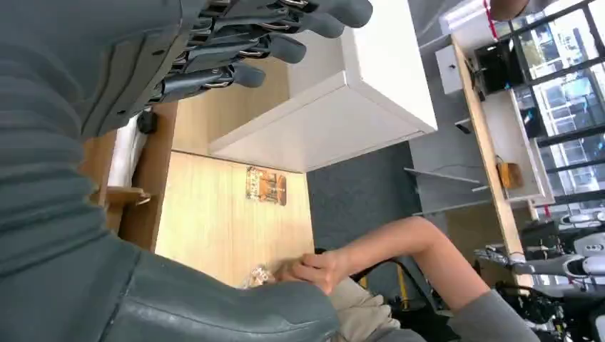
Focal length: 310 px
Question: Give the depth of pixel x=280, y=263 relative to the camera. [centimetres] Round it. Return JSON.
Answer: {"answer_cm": 52}

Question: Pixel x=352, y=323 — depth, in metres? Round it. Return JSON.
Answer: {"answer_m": 0.74}

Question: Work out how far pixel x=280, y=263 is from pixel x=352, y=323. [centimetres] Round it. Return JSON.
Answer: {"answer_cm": 35}

